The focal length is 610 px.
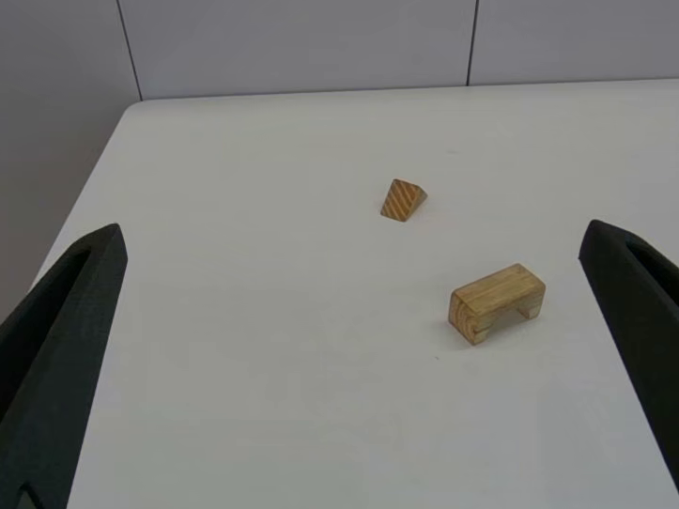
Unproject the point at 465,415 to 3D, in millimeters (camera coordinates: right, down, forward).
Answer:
(79, 101, 381)

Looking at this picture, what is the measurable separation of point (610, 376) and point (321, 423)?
0.637 ft

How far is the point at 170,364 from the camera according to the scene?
413 millimetres

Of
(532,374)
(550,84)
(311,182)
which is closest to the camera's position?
(532,374)

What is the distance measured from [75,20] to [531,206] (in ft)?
1.760

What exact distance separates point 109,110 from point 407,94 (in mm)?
368

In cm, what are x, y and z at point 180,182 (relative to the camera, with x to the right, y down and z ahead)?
(-15.5, -7.0, 58.8)

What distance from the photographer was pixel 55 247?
20.46 inches

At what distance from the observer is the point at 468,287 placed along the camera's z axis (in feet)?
1.397

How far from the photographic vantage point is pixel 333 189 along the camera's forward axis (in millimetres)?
575

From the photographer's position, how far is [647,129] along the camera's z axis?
65.6 centimetres

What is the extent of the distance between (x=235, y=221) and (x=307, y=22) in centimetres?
28.4

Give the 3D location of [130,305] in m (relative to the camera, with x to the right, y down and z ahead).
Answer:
(-0.161, 0.039, 0.458)

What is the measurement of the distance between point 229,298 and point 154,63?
38.5 centimetres

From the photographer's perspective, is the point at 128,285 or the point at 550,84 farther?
the point at 550,84

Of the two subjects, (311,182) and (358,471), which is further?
(311,182)

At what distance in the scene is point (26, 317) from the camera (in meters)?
0.090

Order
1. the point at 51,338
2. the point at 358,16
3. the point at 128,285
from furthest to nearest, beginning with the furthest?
the point at 358,16 > the point at 128,285 > the point at 51,338

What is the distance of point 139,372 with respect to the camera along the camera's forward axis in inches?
16.10

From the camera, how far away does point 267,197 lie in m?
0.566

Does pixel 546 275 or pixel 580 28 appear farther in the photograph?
pixel 580 28

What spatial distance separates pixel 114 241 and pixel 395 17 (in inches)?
25.51

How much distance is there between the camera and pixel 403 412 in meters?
0.382
